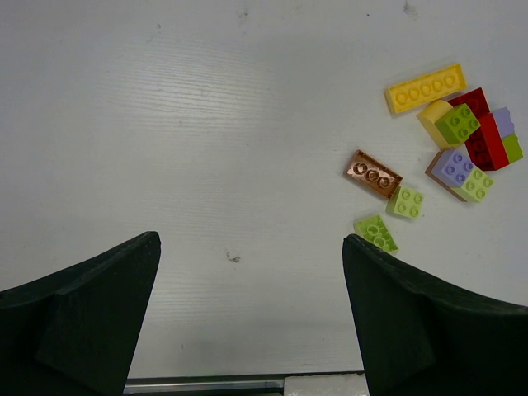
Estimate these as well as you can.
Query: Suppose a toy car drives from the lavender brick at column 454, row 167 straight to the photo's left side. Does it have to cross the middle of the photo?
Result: yes
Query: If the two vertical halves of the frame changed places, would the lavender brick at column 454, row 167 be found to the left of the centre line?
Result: yes
